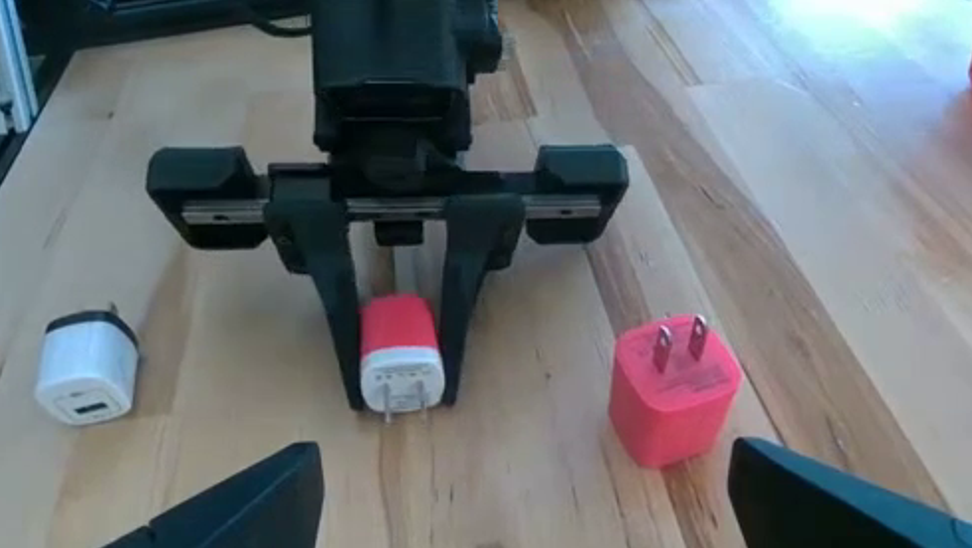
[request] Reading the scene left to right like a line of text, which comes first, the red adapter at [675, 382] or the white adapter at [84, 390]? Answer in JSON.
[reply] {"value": "the white adapter"}
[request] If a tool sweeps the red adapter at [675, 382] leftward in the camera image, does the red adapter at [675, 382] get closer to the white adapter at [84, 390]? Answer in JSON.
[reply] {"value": "yes"}
